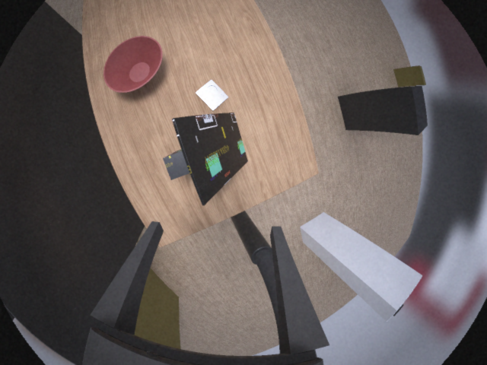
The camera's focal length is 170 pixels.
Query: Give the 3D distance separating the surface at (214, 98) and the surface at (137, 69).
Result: 25.0 cm
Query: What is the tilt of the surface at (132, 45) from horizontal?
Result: 58°
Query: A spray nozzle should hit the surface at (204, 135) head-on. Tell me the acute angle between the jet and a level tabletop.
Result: 35°
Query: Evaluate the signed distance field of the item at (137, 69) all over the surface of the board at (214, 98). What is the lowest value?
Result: 12.2 cm
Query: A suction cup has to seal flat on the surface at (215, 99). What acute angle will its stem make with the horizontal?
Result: 89°
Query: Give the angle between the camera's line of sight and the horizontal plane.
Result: 69°
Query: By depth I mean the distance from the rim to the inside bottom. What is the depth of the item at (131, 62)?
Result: 7.1 cm
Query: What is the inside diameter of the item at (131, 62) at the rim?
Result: 15.6 cm
